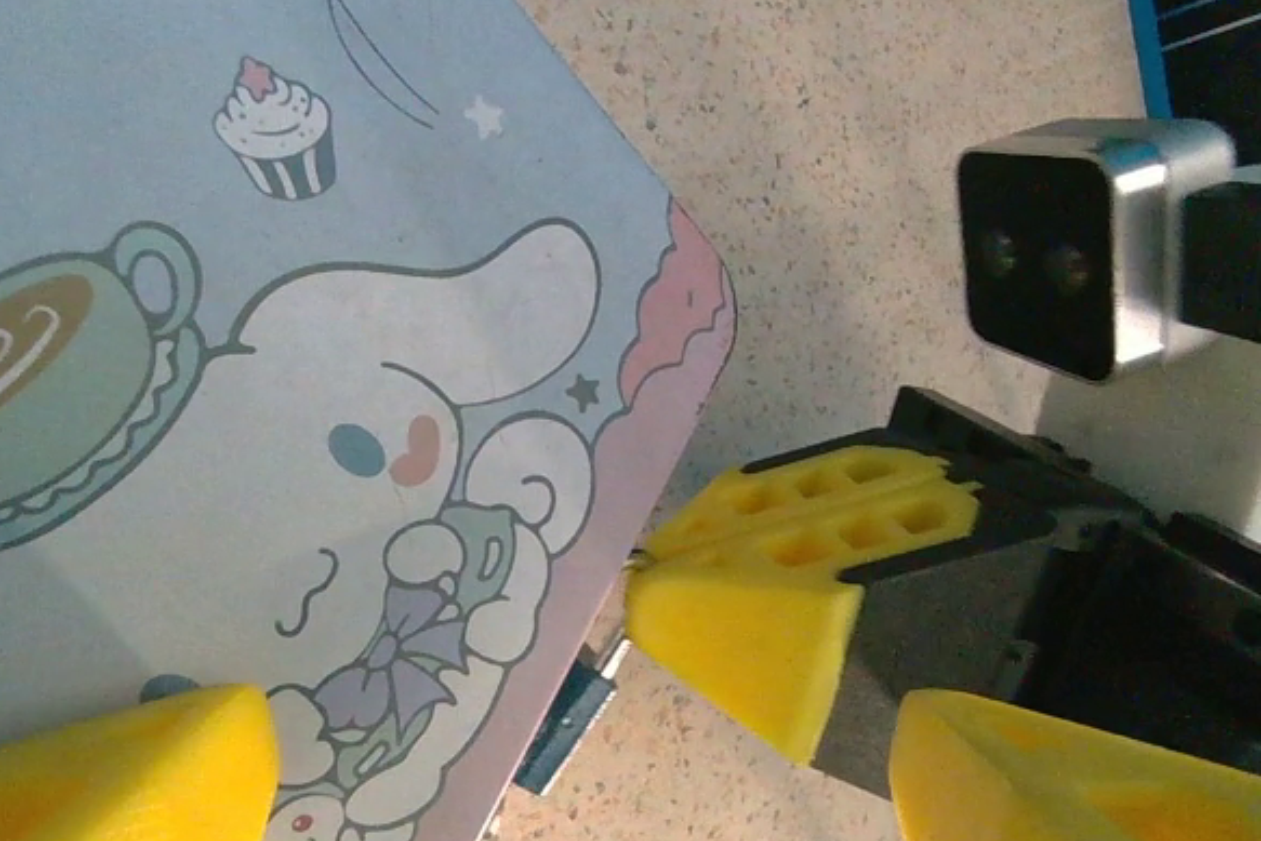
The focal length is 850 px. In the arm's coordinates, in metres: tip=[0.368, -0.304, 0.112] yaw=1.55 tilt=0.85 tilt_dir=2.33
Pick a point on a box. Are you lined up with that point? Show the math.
Box: at (202, 338)
Going straight down, the gripper lands at: (463, 689)
Error right in the image ≈ -0.035 m
Error up in the image ≈ 0.044 m
Image right, in the arm's axes = (cos(yaw), sin(yaw)) = (cos(1.55), sin(1.55)) = (0.021, 1.000)
Image up, in the arm's axes = (-sin(yaw), cos(yaw)) = (-1.000, 0.021)
Move = error right × image right + error up × image up = -0.035 × (0.021, 1.000) + 0.044 × (-1.000, 0.021) = (-0.045, -0.034) m
Target = tip + move = (0.368, -0.304) + (-0.045, -0.034) = (0.323, -0.338) m
Length of the move = √((-0.045)² + (-0.034)²) = 0.056 m
Lined up (within 0.02 m)? 0.056 ≥ 0.02, so no
